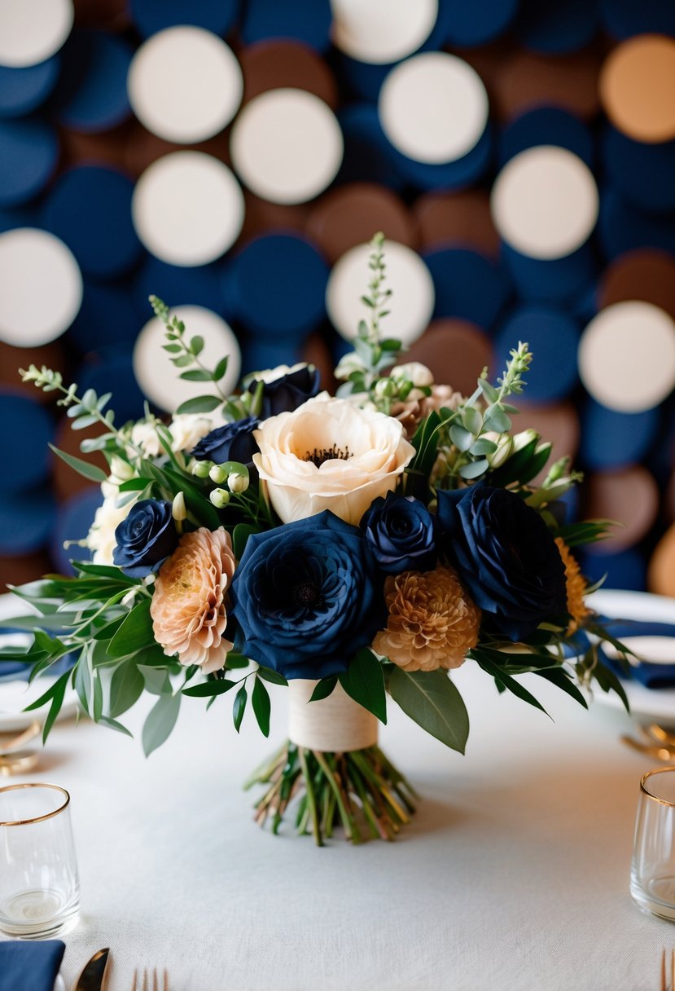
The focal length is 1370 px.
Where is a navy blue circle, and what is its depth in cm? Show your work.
Position in the image: (94, 219)
Endpoints: (72, 169), (119, 275)
Size in pixels = sqrt((119 - 72)^2 + (275 - 169)^2) = 116 px
Actual size: about 13.8 cm
Distance from the camera = focal length * actual size / size in pixels = 1370 * 13.8 / 116 = 163.0 cm
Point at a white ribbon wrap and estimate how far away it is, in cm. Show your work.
Position in the image: (329, 720)
Endpoints: (289, 702), (376, 739)
Size in pixels = sqrt((376 - 289)^2 + (739 - 702)^2) = 95 px
Actual size: about 5.9 cm
Distance from the camera = focal length * actual size / size in pixels = 1370 * 5.9 / 95 = 85.1 cm
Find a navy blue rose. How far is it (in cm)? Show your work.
Position in the image: (308, 596)
Endpoints: (290, 678), (326, 509)
Size in pixels = sqrt((326 - 290)^2 + (678 - 509)^2) = 173 px
Actual size: about 9.3 cm
Distance from the camera = focal length * actual size / size in pixels = 1370 * 9.3 / 173 = 73.6 cm
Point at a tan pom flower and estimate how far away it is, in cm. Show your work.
Position in the image: (195, 600)
Endpoints: (188, 664), (202, 527)
Size in pixels = sqrt((202 - 188)^2 + (664 - 527)^2) = 138 px
Actual size: about 7.7 cm
Distance from the camera = focal length * actual size / size in pixels = 1370 * 7.7 / 138 = 76.4 cm
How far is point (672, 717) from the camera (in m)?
0.948
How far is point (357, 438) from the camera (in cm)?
81.1
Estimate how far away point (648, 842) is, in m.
0.763
